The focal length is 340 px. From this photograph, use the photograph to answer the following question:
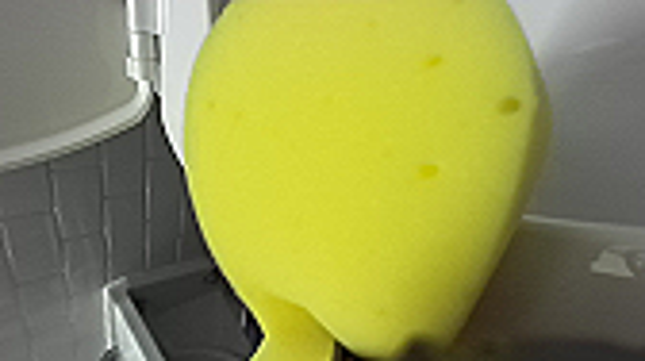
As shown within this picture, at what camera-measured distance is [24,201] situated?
58.4 centimetres

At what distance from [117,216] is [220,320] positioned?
0.422m

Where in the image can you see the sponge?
(366, 163)

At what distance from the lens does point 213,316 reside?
94.5cm

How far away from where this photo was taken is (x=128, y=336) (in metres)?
0.720

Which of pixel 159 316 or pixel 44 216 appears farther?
pixel 159 316

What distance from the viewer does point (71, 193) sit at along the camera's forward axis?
628mm

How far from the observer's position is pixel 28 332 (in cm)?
71.3

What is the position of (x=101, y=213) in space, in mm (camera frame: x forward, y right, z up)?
(689, -437, -61)

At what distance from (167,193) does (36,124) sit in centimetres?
52.1

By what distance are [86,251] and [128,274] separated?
0.437ft

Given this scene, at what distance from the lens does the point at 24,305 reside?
678 mm

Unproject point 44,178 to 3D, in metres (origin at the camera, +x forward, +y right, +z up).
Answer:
(0.585, -0.474, 0.009)

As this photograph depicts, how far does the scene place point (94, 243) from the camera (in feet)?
2.334

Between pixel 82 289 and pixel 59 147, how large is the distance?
0.628 m

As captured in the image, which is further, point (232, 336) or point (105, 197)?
point (232, 336)

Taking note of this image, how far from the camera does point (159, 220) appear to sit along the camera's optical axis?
2.600ft
